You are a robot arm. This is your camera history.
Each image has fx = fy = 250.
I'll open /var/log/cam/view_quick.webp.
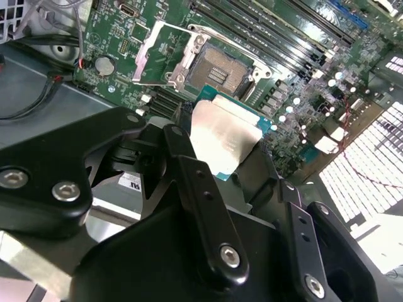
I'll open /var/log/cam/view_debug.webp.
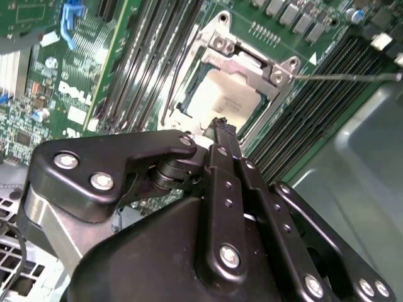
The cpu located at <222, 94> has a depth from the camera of 7 inches.
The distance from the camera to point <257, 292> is 3 inches.
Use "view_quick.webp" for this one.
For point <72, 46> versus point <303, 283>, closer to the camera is point <303, 283>.
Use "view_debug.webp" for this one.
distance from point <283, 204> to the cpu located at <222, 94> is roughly 4 inches
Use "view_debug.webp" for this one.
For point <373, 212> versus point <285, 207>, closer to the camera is point <285, 207>.
